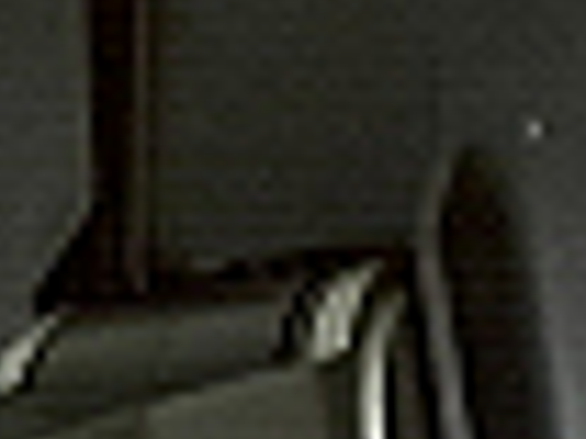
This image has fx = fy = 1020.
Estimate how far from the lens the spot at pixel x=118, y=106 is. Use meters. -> 0.558 meters from the camera.
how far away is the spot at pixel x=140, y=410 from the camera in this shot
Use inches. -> Looks like 11.8 inches.
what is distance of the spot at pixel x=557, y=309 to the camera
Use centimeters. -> I'd estimate 40.0 centimeters.
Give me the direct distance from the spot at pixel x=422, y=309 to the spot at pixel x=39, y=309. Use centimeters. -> Around 23.1 centimeters, point to point.
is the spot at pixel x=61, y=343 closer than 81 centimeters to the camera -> yes
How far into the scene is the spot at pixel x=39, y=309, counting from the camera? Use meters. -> Maybe 0.540 meters.
